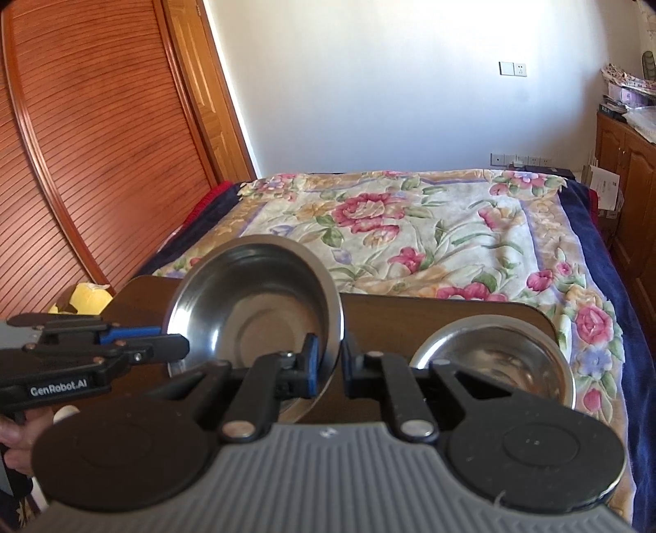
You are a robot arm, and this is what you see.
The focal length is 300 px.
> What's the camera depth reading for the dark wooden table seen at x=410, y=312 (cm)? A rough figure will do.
31 cm.
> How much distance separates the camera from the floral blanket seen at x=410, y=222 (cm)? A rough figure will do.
95 cm.
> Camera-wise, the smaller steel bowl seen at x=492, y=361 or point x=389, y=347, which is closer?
The smaller steel bowl seen at x=492, y=361.
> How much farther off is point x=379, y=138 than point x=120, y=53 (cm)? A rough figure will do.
117 cm.
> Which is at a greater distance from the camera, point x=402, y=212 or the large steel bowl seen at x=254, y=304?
Point x=402, y=212.
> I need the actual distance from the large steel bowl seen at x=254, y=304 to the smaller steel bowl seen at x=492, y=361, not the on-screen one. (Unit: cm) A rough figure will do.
19 cm.
